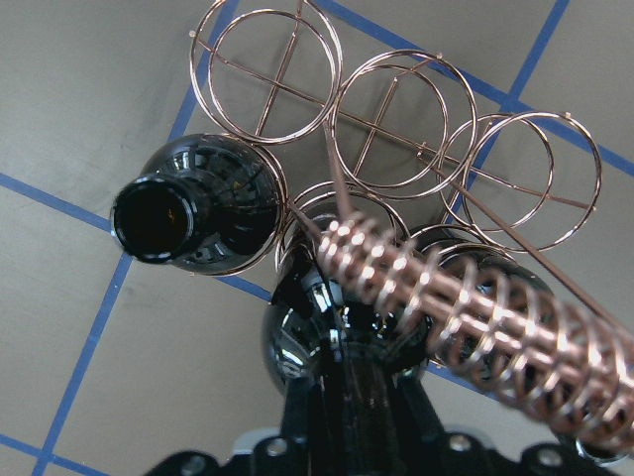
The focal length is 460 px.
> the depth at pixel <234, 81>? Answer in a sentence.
The camera sees pixel <234, 81> at a depth of 366 millimetres.
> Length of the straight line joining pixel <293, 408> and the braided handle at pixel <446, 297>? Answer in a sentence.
Measured point to point, pixel <293, 408> and the braided handle at pixel <446, 297> are 55 millimetres apart.
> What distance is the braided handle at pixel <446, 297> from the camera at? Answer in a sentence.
From the viewpoint of this photo, the braided handle at pixel <446, 297> is 131 millimetres away.
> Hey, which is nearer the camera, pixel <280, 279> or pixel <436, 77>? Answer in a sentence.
When pixel <280, 279> and pixel <436, 77> are compared by distance to the camera, the closer is pixel <280, 279>.
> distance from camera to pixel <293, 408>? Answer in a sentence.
The depth of pixel <293, 408> is 134 millimetres.
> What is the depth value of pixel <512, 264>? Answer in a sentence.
From the look of it, pixel <512, 264> is 263 millimetres from the camera.
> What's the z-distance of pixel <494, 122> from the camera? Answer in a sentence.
From the look of it, pixel <494, 122> is 379 millimetres from the camera.
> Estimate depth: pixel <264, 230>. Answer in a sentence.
Pixel <264, 230> sits 227 millimetres from the camera.
